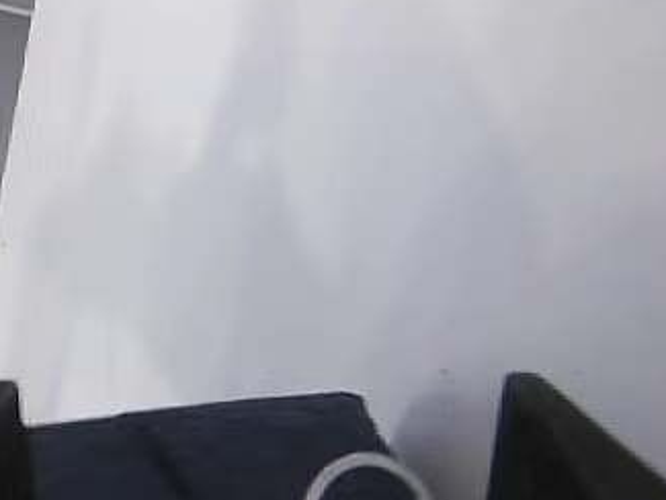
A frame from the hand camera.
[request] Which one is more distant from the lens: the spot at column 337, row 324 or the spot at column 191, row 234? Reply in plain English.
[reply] Measured from the camera, the farther of the spot at column 337, row 324 and the spot at column 191, row 234 is the spot at column 191, row 234.
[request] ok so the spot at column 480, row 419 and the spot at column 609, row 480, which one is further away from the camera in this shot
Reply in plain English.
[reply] Comparing the spot at column 480, row 419 with the spot at column 609, row 480, the object at greater depth is the spot at column 480, row 419.
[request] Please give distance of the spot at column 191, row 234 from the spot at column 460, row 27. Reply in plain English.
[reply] A string stretched from the spot at column 191, row 234 to the spot at column 460, row 27 would measure 18.9 centimeters.
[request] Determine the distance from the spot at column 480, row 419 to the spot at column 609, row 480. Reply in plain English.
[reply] Straight-line distance, the spot at column 480, row 419 to the spot at column 609, row 480: 15.7 centimeters.
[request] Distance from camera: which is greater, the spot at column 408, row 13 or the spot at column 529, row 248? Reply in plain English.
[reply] Comparing the spot at column 529, row 248 and the spot at column 408, row 13, the more distant object is the spot at column 408, row 13.
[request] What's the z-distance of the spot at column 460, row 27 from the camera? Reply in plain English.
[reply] From the look of it, the spot at column 460, row 27 is 27.9 centimeters from the camera.
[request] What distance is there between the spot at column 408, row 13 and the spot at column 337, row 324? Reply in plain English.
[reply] The distance separating the spot at column 408, row 13 and the spot at column 337, row 324 is roughly 9.7 centimeters.
